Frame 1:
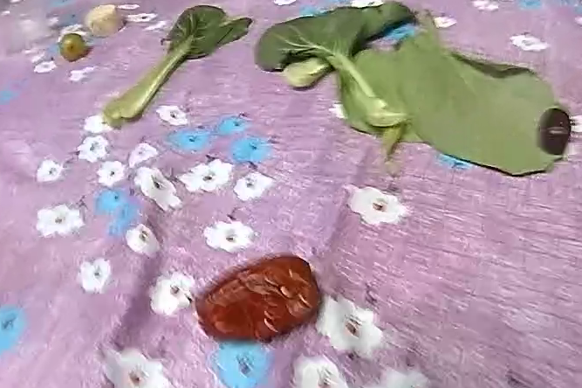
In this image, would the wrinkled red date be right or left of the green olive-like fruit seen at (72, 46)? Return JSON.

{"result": "right"}

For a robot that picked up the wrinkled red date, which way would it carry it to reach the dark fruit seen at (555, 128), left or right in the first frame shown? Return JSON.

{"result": "right"}

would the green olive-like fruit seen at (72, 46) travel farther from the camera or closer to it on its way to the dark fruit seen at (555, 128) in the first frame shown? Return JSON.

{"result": "closer"}

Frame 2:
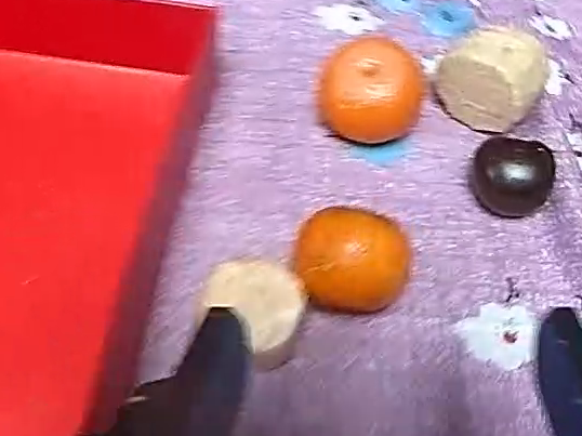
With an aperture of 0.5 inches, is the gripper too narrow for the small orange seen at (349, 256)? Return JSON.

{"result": true}

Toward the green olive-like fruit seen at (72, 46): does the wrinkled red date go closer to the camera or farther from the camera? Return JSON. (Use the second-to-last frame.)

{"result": "farther"}

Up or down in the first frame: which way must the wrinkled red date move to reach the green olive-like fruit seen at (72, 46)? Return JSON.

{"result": "up"}

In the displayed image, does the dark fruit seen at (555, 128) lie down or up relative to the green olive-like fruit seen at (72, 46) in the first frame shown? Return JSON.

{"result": "down"}

